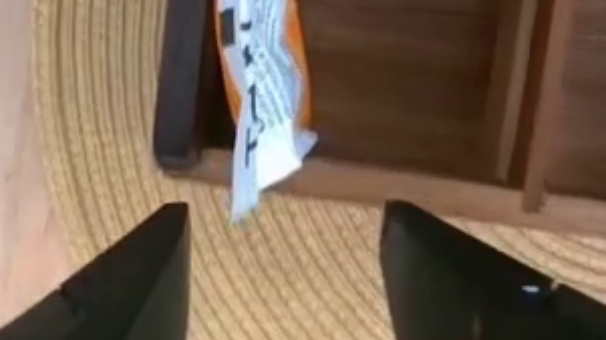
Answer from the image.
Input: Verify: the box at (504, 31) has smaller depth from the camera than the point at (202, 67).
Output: No.
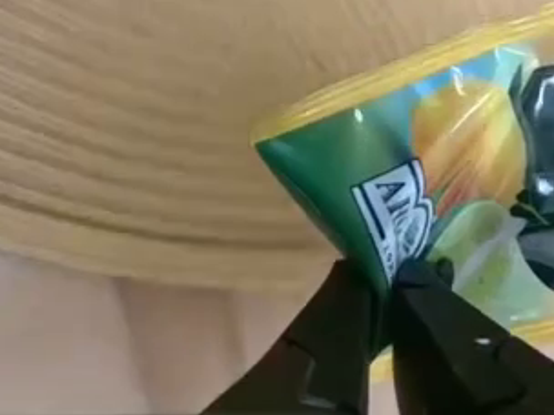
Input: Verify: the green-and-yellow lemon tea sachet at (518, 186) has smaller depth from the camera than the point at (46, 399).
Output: Yes.
